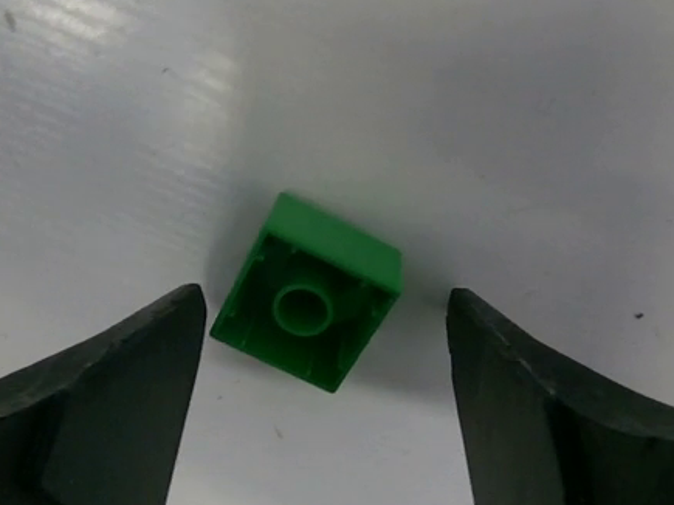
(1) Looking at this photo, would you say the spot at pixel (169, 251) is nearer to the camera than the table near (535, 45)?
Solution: no
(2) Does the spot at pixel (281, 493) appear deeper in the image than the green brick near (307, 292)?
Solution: yes
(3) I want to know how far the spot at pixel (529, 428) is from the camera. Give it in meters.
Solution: 0.083 meters
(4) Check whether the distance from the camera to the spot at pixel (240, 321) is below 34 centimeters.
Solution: yes
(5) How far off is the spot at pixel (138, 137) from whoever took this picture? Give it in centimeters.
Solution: 13.9 centimeters
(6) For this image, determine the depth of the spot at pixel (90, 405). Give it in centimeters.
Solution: 8.8 centimeters
